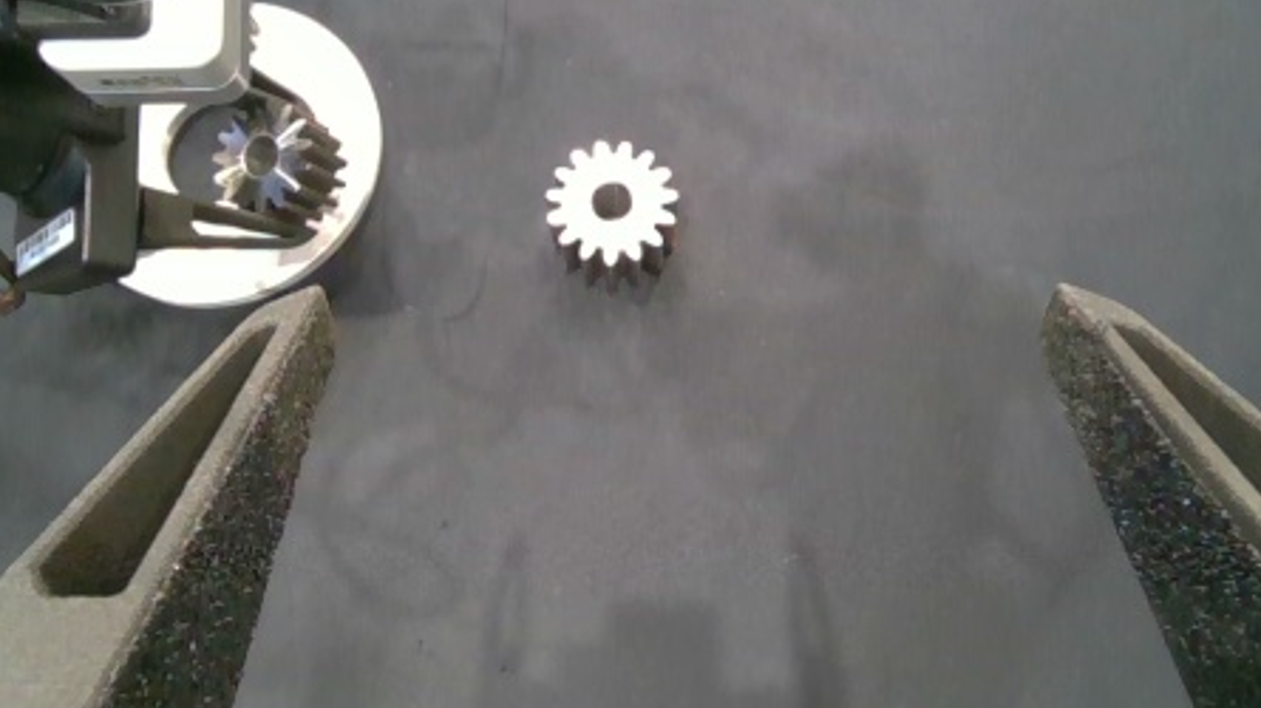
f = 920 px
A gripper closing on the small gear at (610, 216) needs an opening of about 4.8 cm.
